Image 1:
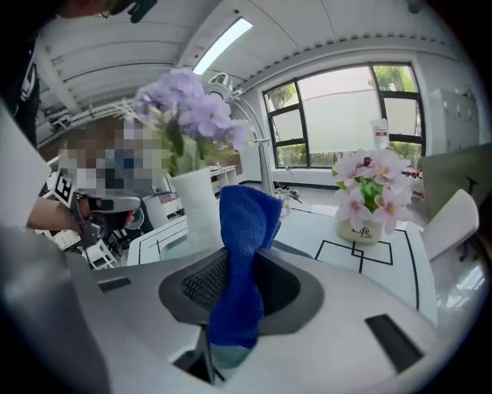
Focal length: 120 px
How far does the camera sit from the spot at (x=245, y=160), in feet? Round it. 7 ft
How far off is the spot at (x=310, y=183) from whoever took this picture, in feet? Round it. 5 ft
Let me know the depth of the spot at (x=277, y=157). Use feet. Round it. 6 ft
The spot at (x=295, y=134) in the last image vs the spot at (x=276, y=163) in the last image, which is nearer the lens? the spot at (x=295, y=134) in the last image
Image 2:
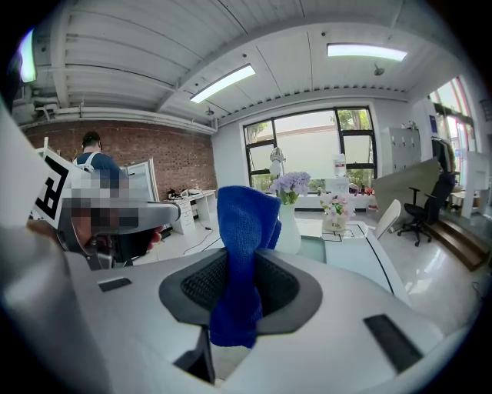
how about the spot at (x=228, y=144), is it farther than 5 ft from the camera yes
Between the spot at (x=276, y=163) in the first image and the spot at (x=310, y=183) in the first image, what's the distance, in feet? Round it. 2 ft
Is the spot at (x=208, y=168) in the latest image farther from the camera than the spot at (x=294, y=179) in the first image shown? yes
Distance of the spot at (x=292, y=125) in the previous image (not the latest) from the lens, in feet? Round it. 5 ft
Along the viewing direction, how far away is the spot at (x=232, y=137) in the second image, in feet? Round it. 6 ft
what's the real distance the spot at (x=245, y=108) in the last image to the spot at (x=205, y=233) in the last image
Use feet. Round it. 6 ft
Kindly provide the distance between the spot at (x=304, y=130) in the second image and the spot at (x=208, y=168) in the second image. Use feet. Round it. 6 ft
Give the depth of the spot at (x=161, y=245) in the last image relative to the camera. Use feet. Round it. 4 ft
